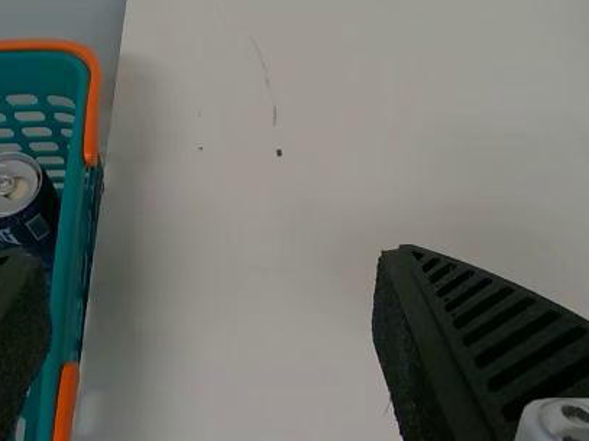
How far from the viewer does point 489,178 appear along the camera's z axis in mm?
417

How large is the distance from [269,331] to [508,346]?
0.272 m

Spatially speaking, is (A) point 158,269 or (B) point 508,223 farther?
(B) point 508,223

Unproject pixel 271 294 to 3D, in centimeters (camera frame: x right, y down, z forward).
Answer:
(-1.5, 4.8, 36.5)

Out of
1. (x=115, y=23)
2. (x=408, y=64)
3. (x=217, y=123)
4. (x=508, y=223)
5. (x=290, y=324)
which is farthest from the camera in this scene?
(x=115, y=23)

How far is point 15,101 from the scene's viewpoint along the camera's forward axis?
43.9cm

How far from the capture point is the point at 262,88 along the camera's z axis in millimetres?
447

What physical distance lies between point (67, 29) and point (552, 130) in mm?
471

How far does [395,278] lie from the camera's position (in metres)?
0.110

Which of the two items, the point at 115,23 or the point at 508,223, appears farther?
the point at 115,23

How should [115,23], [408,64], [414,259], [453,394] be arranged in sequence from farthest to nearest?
[115,23] > [408,64] > [414,259] > [453,394]

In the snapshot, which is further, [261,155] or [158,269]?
[261,155]

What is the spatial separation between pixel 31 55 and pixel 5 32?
0.703 feet

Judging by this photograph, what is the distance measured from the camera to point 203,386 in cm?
33.5

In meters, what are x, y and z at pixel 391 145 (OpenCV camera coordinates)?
(0.072, -0.056, 0.427)

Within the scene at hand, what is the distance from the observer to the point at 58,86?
421 millimetres

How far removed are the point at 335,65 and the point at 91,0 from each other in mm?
266

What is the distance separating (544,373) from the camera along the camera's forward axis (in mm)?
83

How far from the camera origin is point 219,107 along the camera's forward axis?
436 mm

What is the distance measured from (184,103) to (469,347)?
0.382 m

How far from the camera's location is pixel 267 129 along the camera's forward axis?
42.8 cm

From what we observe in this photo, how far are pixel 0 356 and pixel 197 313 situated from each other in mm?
268

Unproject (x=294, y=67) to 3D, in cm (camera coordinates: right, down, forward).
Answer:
(0.0, -12.5, 46.0)
